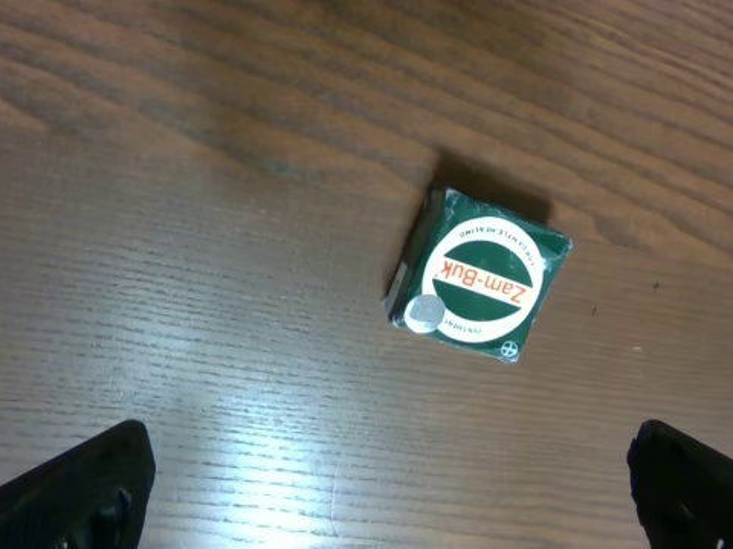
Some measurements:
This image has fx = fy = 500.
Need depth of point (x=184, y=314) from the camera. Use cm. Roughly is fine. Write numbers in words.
twenty-two centimetres

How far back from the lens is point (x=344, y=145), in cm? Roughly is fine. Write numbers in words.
twenty-one centimetres

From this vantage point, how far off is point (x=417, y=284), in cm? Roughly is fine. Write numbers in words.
twenty-one centimetres

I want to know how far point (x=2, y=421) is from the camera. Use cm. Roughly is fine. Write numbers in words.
twenty-one centimetres

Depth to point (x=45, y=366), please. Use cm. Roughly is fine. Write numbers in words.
twenty-one centimetres

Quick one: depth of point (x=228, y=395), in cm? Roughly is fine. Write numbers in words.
twenty-three centimetres

